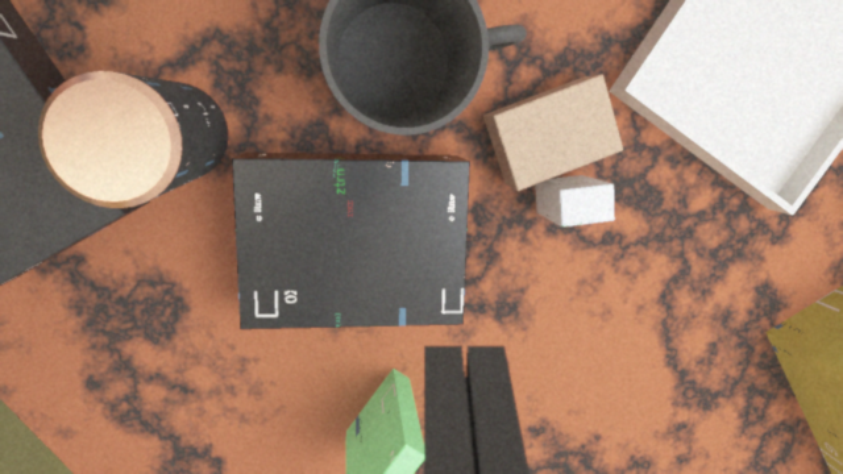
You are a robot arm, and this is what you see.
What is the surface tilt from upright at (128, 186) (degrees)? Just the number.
90
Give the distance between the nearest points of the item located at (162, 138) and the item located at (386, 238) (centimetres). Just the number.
1.3
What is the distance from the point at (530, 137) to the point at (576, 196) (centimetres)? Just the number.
5.1
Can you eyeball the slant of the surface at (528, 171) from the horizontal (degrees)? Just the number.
0
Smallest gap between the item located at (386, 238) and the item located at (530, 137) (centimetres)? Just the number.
2.8
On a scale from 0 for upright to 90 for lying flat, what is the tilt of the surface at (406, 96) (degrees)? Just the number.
90
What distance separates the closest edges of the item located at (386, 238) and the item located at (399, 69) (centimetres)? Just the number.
1.9
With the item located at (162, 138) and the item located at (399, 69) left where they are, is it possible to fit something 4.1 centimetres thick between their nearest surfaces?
yes
